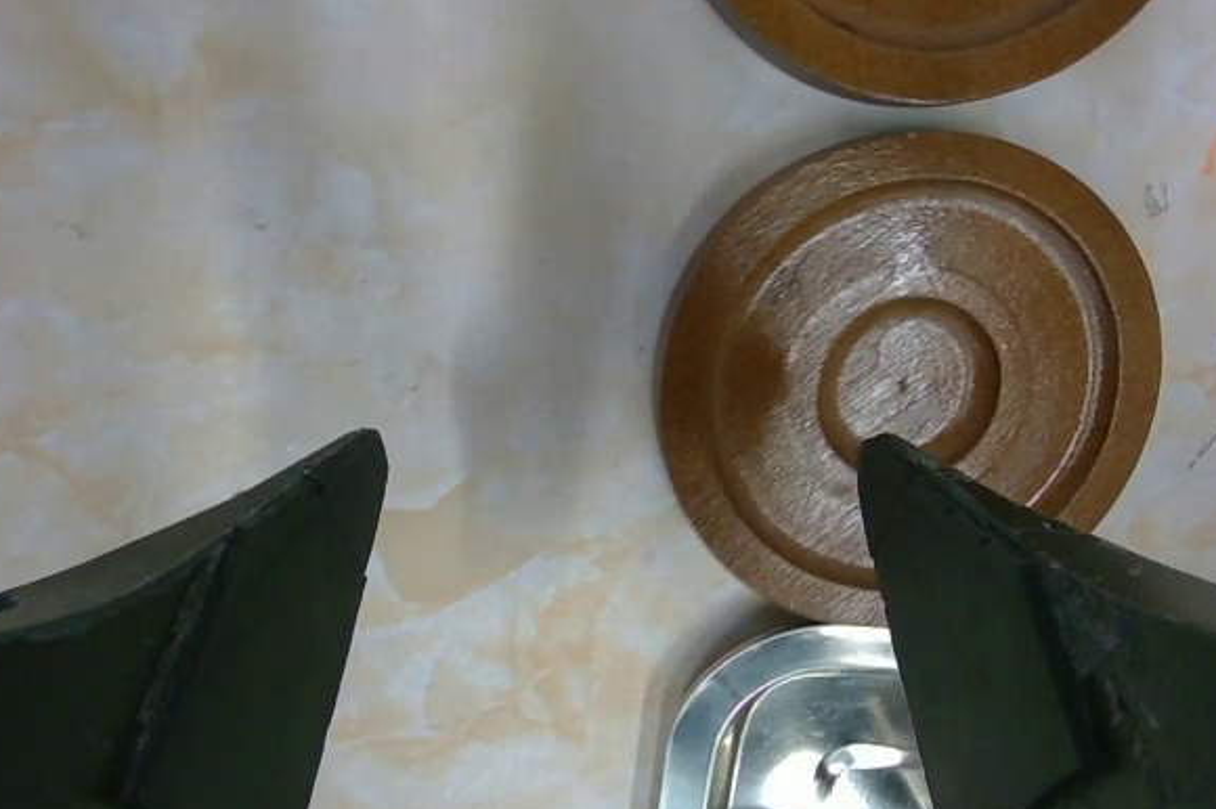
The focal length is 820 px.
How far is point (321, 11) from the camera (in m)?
0.159
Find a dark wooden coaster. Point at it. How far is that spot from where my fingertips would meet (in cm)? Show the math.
Where the fingertips would meet: at (621, 457), depth: about 14.9 cm
Dark wooden coaster: at (929, 288), depth: about 17.1 cm
Forward = object depth - fingertip depth = 17.1 - 14.9 = 2.2 cm
Right of the fingertips: about 6.5 cm
Down from the fingertips: about -3.2 cm
Straight-line distance = sqrt(forward^2 + right^2 + down^2) = sqrt(2.2^2 + 6.5^2 + (-3.2)^2) = 7.6 cm
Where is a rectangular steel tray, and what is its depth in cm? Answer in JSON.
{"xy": [789, 753], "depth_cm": 20.2}
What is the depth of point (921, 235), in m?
0.167
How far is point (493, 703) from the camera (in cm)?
19.8
